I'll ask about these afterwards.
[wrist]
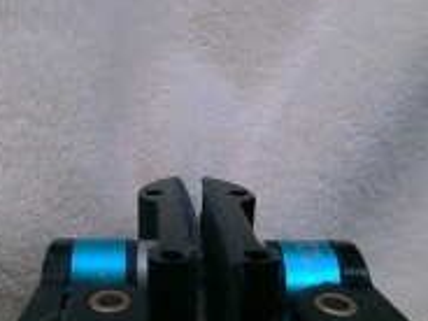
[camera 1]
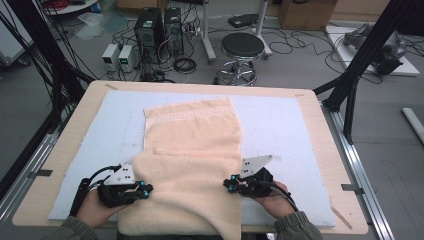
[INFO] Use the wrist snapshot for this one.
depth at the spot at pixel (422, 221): 16 cm.
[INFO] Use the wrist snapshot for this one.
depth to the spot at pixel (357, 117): 17 cm.
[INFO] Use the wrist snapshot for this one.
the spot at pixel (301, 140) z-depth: 16 cm.
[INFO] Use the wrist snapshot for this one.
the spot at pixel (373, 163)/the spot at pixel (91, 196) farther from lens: The spot at pixel (373, 163).
